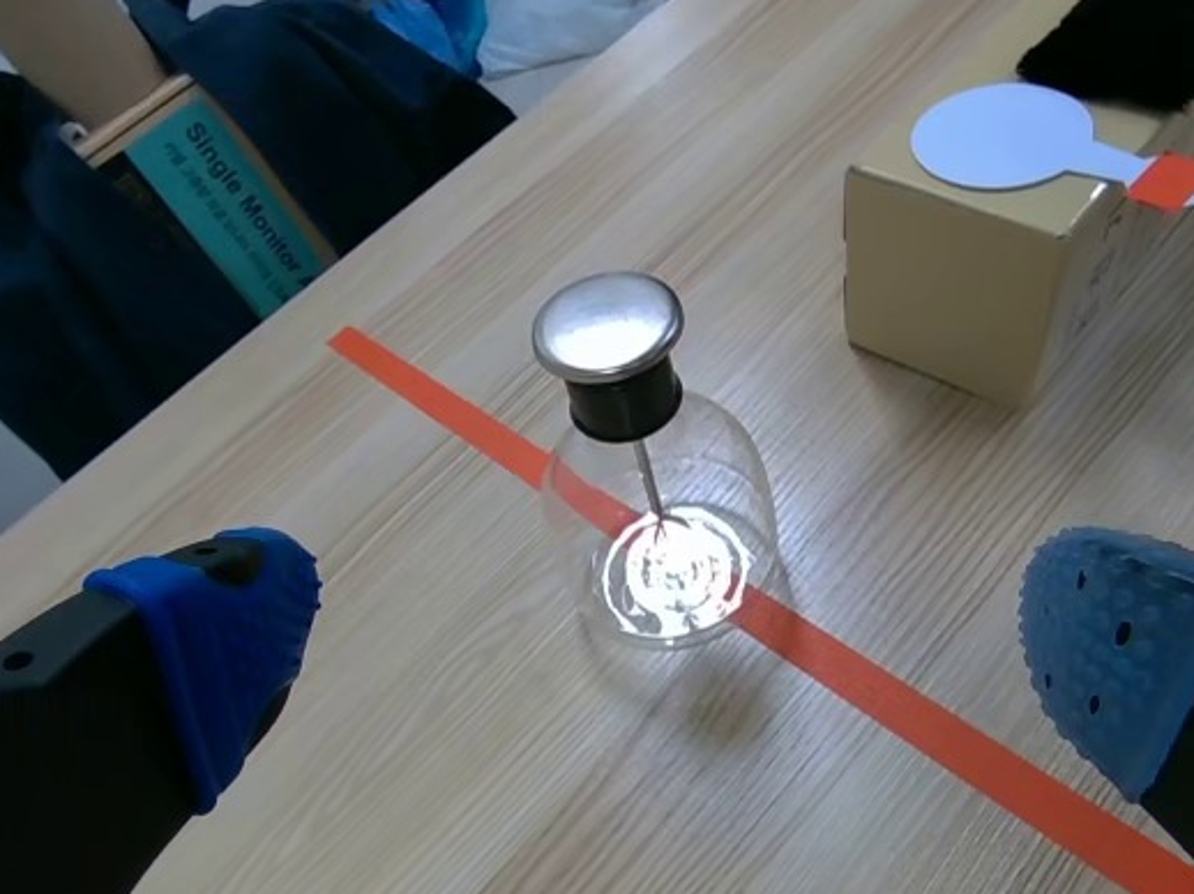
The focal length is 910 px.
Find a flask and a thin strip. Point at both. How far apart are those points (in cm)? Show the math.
Flask: pixel (662, 567), depth ≈ 35.7 cm
Thin strip: pixel (1077, 823), depth ≈ 31.5 cm
Gap across the image ≈ 16.8 cm
Depth gap = 35.7 − 31.5 = 4.2 cm
Total distance = √(gap across the image² + depth gap²) = √(16.8² + 4.2²) = 17.3 cm
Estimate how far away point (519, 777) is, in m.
0.377
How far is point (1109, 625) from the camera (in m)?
0.094
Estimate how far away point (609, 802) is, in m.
0.362
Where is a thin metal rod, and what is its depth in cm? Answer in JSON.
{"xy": [641, 452], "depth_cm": 32.6}
